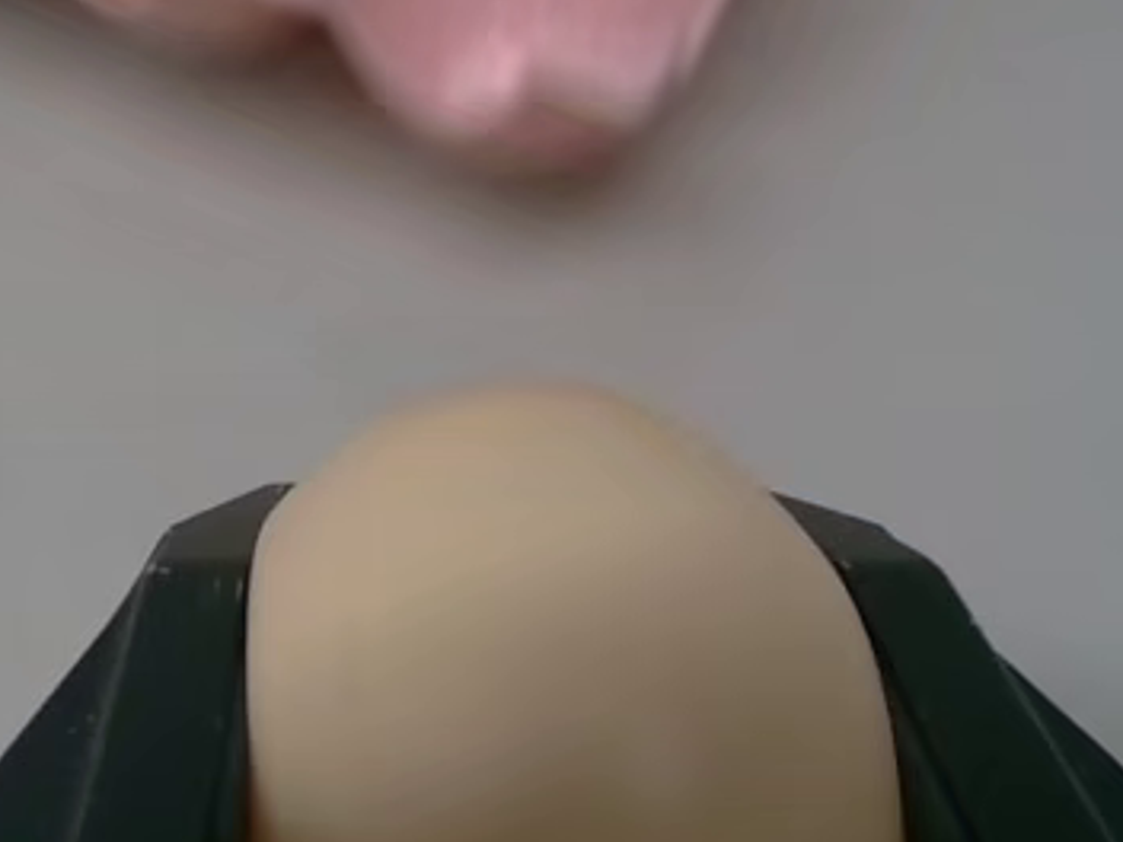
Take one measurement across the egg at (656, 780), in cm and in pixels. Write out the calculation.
True size ≈ 3.3 cm
Edge pixels: (254, 792), (895, 773)
Size in pixels = sqrt((895 - 254)^2 + (792 - 773)^2) = 641 px
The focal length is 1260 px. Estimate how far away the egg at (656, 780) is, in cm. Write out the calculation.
Distance = focal length * true size / size in pixels = 1260 * 3.3 / 641 = 6.5 cm
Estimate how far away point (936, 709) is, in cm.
6.7
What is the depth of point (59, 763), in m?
0.07
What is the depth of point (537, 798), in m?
0.06
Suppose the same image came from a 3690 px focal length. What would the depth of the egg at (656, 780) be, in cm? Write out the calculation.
Distance = focal length * true size / size in pixels = 3690 * 3.3 / 641 = 19.0 cm
